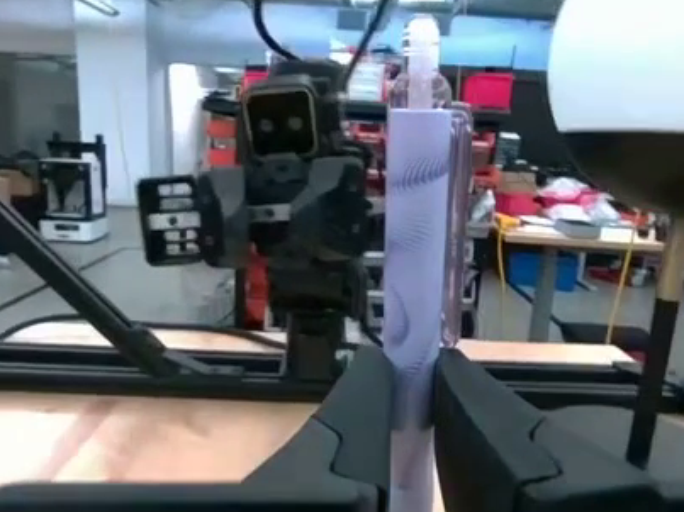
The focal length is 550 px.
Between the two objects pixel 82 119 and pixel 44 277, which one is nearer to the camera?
pixel 44 277

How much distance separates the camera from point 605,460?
2.44 inches

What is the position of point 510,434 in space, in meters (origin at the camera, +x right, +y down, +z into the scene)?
(0.021, 0.022, 0.068)

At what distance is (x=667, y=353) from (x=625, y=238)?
1.861 meters

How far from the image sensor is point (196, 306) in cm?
312.2

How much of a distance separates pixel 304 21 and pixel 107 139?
2008 millimetres

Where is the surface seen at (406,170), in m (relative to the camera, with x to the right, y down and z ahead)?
(0.010, -0.013, 0.086)

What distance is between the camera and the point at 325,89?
352 mm

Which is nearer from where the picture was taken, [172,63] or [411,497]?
[411,497]

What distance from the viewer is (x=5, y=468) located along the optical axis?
38.6 centimetres

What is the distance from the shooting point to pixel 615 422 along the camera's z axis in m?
0.433

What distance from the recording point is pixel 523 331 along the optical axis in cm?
275.2

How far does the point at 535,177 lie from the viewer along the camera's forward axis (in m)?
2.419

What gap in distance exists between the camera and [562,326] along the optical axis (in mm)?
2333

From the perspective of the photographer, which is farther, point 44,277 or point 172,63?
point 172,63

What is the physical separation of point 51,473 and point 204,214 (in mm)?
224

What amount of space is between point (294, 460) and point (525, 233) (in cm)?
221.2

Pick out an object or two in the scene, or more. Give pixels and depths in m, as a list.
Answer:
- barrel (409, 333): 0.094 m
